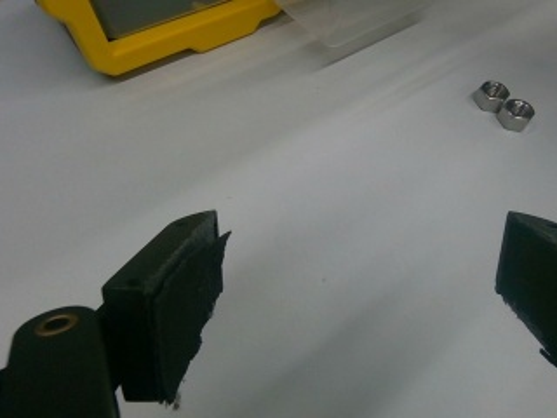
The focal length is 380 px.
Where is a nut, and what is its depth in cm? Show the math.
Location: (491, 93)
Endpoints: (480, 107), (502, 85)
Span in pixels = √((502 − 480)² + (107 − 85)²) = 31 px
True span ≈ 2.4 cm
Distance = focal length × true span ÷ span in pixels = 380 × 2.4 ÷ 31 = 29.4 cm
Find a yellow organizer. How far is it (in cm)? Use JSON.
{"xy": [225, 21], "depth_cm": 29.7}
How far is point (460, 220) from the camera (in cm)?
23.5
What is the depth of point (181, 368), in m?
0.073
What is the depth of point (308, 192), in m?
0.239
